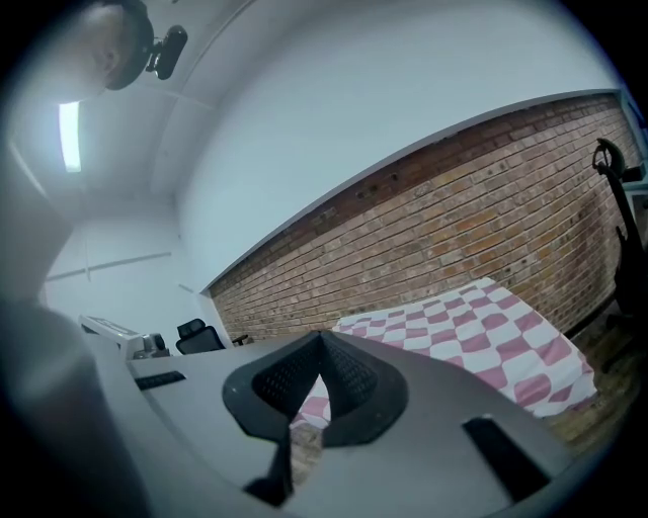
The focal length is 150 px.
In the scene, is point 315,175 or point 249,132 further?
point 249,132

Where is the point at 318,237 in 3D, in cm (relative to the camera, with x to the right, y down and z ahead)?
(-4.1, -12.0, 91.0)

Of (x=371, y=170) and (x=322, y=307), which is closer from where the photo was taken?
(x=371, y=170)

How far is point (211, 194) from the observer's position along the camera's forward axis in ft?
3.988

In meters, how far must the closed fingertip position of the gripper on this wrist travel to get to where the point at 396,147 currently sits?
0.719

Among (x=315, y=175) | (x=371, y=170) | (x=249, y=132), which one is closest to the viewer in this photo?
(x=371, y=170)

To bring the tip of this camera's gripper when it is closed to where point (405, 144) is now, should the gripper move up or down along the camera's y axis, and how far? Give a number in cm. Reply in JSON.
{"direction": "up", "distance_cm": 51.5}

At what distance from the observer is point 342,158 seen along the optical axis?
63.1cm

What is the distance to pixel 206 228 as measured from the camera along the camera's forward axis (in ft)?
4.422

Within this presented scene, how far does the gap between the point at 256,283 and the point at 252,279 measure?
6.0 cm

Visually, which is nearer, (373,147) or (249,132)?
(373,147)

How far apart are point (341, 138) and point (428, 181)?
455 millimetres

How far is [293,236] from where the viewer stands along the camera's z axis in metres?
0.998

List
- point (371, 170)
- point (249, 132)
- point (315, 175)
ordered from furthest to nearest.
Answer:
point (249, 132)
point (315, 175)
point (371, 170)

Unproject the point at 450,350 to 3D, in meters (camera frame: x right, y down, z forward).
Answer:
(0.356, 0.267, 0.325)

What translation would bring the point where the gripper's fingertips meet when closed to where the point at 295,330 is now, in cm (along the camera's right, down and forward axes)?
(-23.4, 53.3, 104.0)

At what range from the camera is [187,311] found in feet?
5.388

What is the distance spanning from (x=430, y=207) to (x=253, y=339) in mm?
1952

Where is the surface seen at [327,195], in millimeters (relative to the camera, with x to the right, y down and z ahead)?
(11, -306, 730)

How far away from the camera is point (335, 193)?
74.0 centimetres

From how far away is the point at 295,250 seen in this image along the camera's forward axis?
1008mm

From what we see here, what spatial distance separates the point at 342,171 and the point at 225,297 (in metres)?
1.875

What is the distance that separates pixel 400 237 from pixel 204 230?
180.9cm

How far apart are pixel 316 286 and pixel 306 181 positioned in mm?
629

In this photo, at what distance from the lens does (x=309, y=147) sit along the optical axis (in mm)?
694

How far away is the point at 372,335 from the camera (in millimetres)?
607

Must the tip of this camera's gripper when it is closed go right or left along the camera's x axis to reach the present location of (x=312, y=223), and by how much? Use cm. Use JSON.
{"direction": "left", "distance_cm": 7.1}
